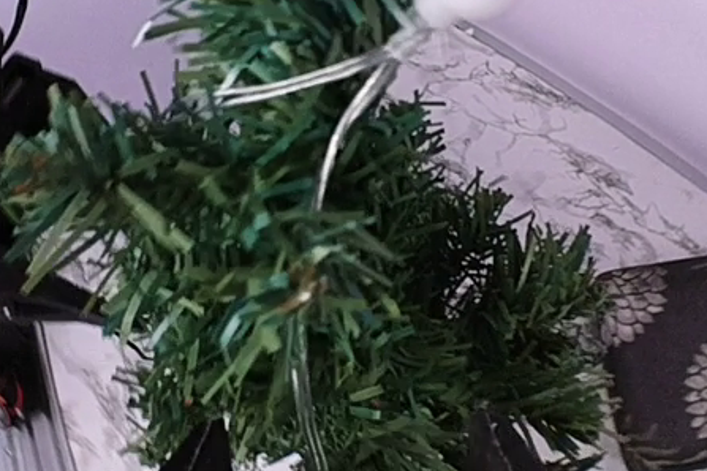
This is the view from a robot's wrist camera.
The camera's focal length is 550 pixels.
**Euclidean distance, fingertips → the black flower-patterned plate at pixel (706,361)?**
17.5 inches

